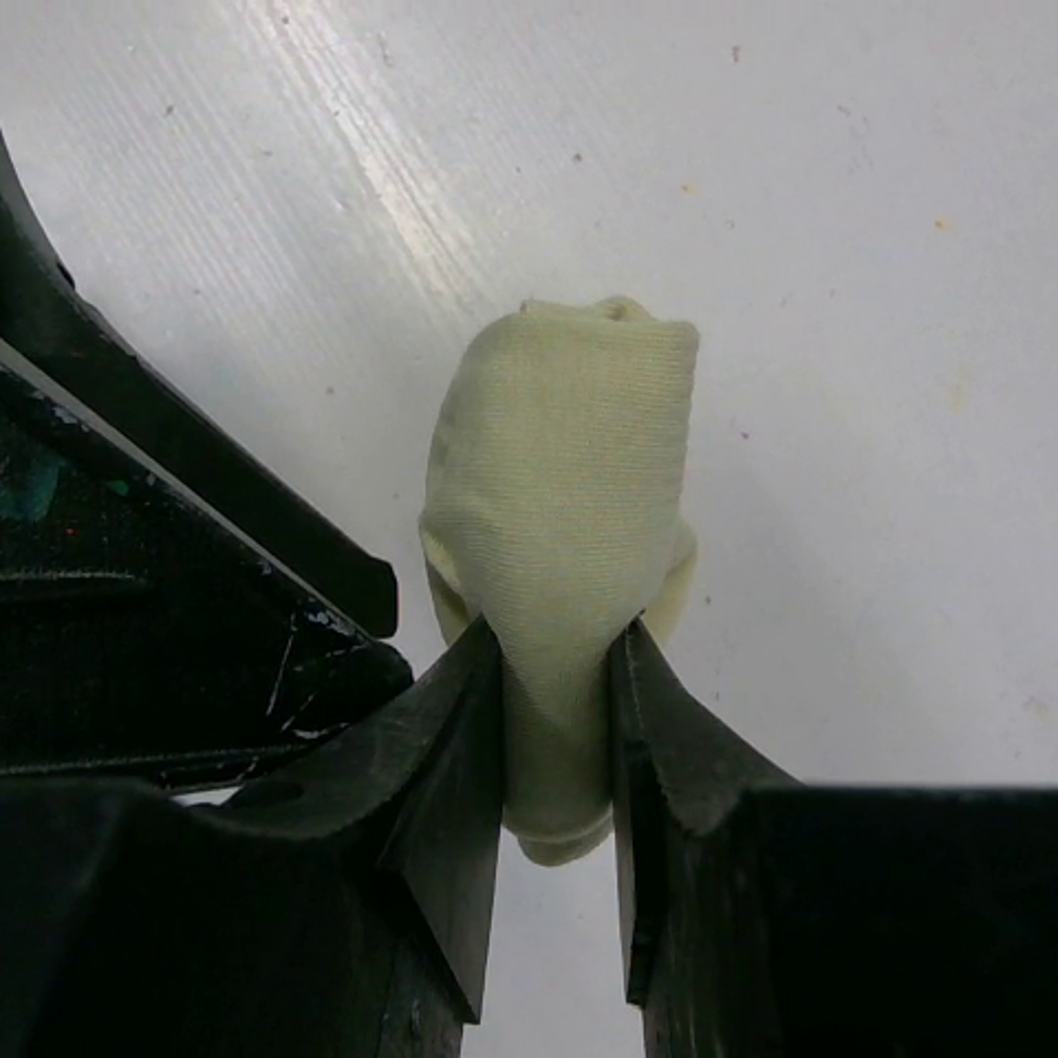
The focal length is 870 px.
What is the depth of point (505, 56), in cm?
31.5
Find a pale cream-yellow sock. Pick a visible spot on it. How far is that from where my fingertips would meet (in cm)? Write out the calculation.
Where the fingertips would meet: at (559, 632), depth ≈ 14.9 cm
Pale cream-yellow sock: at (565, 474), depth ≈ 11.3 cm
Forward = object depth - fingertip depth = 11.3 - 14.9 = -3.6 cm
Right of the fingertips ≈ 0.2 cm
Down from the fingertips ≈ -2.5 cm
Straight-line distance = √(forward² + right² + down²) = √((-3.6)² + 0.2² + (-2.5)²) = 4.4 cm
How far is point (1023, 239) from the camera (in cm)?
36.2
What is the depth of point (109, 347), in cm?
14.3
